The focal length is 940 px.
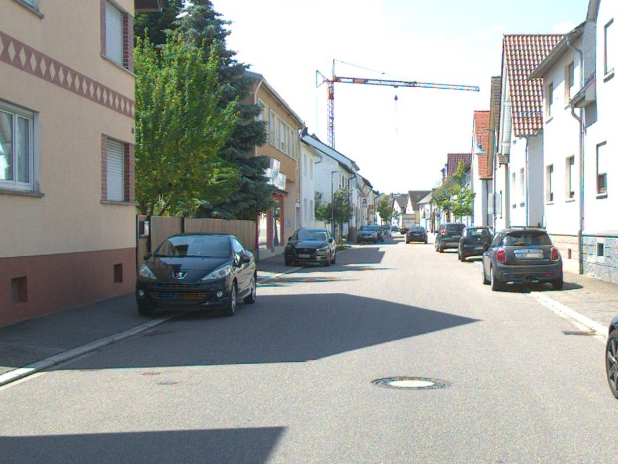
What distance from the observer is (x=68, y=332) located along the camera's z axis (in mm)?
14110

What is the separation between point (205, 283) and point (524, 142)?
26.5 meters

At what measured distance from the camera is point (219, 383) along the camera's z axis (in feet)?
30.6

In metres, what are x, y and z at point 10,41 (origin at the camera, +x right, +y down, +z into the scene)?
(-4.46, -2.73, 14.72)

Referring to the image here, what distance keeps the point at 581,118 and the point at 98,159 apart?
14.5m

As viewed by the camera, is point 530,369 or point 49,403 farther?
point 530,369

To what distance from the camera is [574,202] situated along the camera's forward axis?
2865 cm

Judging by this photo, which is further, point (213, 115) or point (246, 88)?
point (246, 88)

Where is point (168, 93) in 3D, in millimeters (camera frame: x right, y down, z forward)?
(-3847, -3624, 26423)

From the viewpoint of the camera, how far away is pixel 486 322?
49.4 feet

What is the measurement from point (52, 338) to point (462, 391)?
6836 mm

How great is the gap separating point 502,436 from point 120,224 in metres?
15.2

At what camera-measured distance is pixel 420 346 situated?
1189 cm

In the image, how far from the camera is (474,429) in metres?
7.04

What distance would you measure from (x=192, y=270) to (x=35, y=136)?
10.8 ft

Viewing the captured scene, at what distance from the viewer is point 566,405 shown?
7.87 meters

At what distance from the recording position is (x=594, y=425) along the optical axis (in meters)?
7.07

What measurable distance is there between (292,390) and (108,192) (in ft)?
41.2

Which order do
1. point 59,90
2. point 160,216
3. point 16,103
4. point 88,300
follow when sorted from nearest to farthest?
point 16,103, point 59,90, point 88,300, point 160,216

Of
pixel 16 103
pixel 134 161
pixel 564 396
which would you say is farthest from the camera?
pixel 134 161

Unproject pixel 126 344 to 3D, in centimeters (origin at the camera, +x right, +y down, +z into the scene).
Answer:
(-248, 147, 1327)

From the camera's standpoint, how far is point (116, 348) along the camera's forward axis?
1292cm
